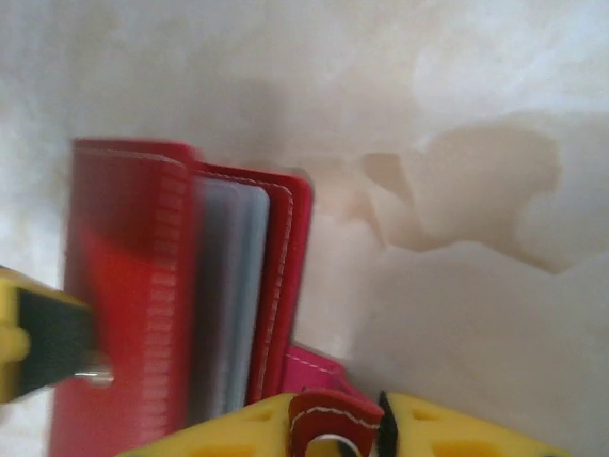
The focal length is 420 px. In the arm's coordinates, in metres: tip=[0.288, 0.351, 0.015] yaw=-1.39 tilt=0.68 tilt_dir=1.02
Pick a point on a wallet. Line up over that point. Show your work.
Wallet: at (186, 248)
Going straight down, the gripper lands at: (344, 414)
Error right in the picture ≈ -0.025 m
Error up in the picture ≈ 0.037 m
Picture right, in the arm's axes = (cos(yaw), sin(yaw)) = (cos(-1.39), sin(-1.39)) = (0.180, -0.984)
Picture up, in the arm's axes = (-sin(yaw), cos(yaw)) = (0.984, 0.180)
Move = error right * picture right + error up * picture up = -0.025 * (0.180, -0.984) + 0.037 * (0.984, 0.180) = (0.032, 0.031) m
New position = tip + move = (0.288, 0.351) + (0.032, 0.031) = (0.320, 0.382) m
Distance to move = sqrt(0.032^2 + 0.031^2) = 0.045 m
Lined up before moving (within 0.02 m)? 0.045 >= 0.02, so no
